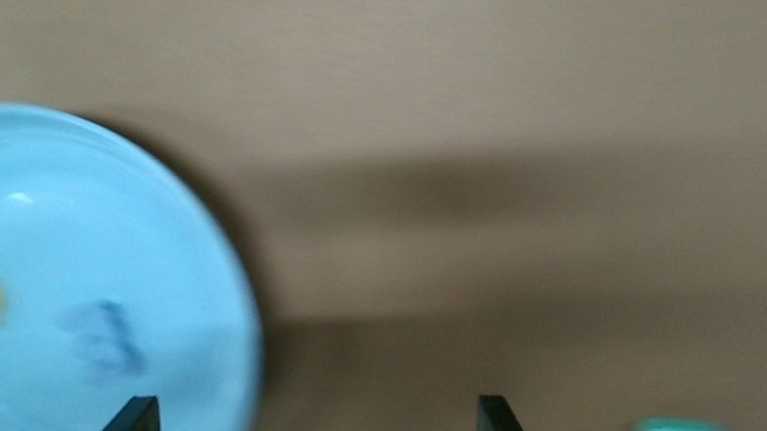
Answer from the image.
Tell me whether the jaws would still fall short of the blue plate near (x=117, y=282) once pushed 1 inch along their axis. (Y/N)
Y

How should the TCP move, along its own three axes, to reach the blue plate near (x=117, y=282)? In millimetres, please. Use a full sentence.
In the gripper's frame, the offset from the fingertips to the blue plate near (x=117, y=282) is 96 millimetres left, 20 millimetres up and 79 millimetres forward.

